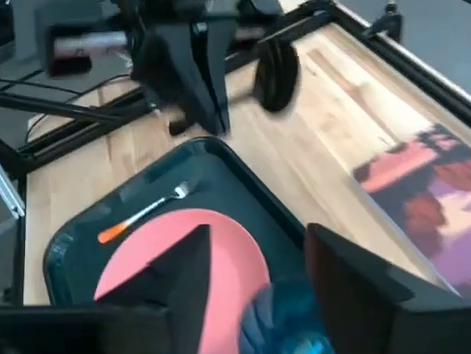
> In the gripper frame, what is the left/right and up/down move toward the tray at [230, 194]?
Left by 0.5 in, down by 5.6 in.
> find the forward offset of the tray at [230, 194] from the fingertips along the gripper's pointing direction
14.9 in.
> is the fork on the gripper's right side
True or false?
False.
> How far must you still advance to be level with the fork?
16.1 in.
